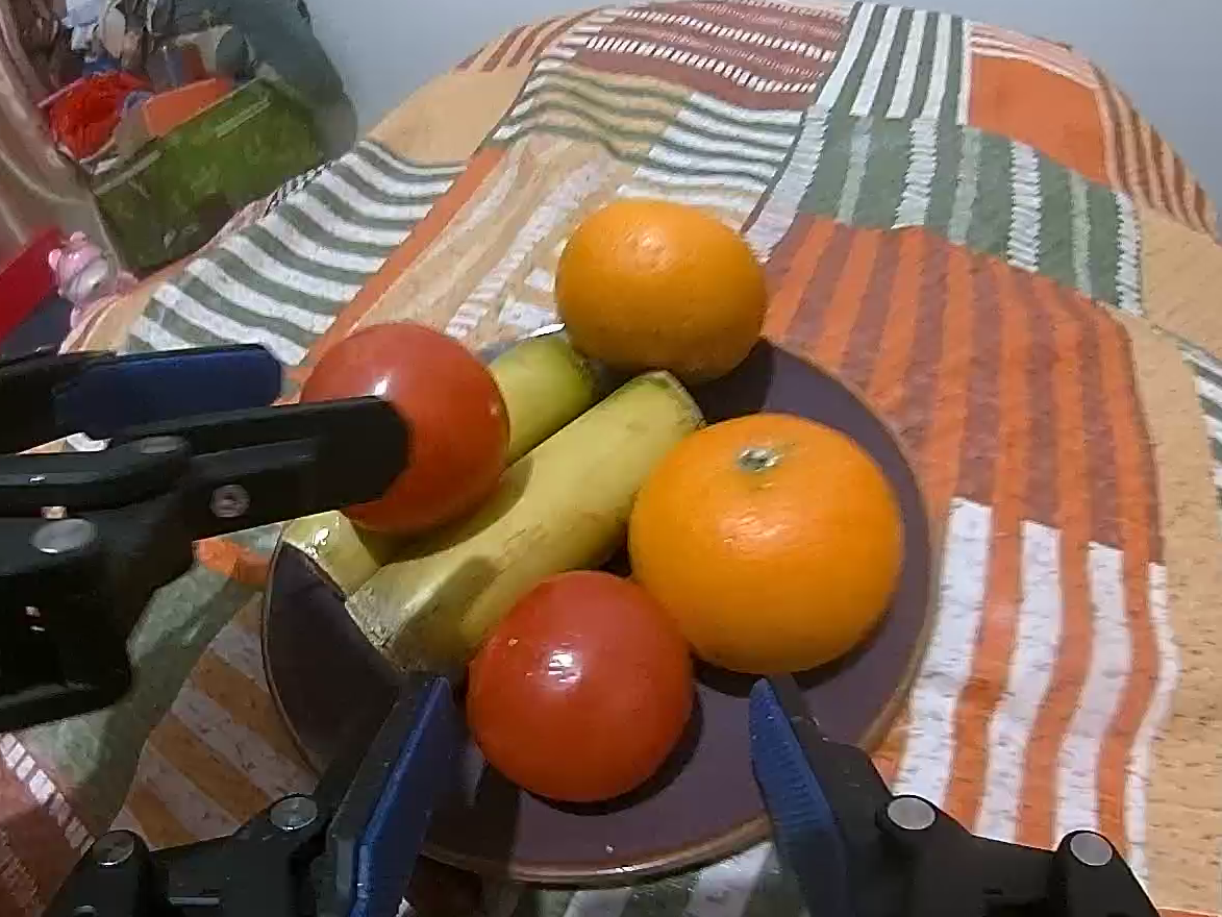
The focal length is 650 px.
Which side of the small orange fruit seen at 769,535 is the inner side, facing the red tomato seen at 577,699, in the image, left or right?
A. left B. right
A. left
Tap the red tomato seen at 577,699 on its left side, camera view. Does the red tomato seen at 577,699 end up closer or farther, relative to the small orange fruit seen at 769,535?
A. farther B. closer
B. closer
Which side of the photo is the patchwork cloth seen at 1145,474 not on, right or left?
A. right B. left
B. left
